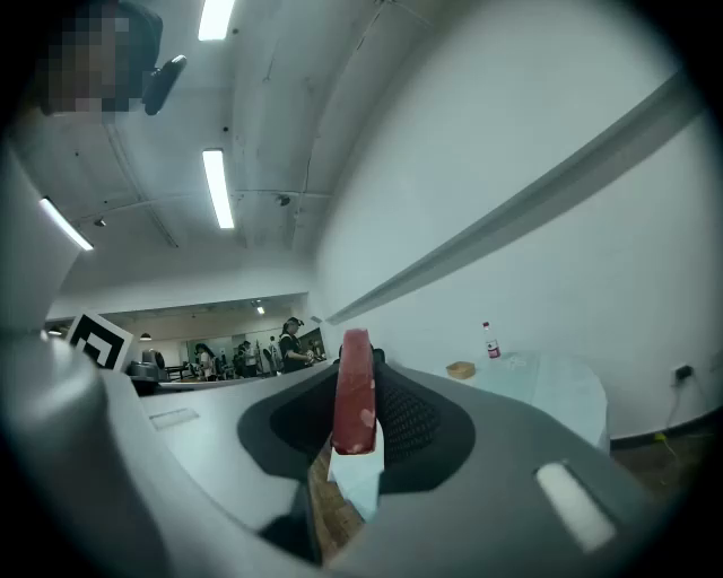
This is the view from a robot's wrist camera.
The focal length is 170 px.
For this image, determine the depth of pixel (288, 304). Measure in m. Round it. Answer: 5.80 metres.
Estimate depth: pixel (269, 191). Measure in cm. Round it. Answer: 204 centimetres.
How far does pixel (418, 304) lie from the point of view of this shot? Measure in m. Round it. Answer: 1.42 metres.
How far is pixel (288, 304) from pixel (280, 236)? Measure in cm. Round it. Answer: 322 centimetres.
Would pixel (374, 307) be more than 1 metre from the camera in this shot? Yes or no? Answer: Yes.
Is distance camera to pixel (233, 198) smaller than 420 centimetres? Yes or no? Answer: Yes.
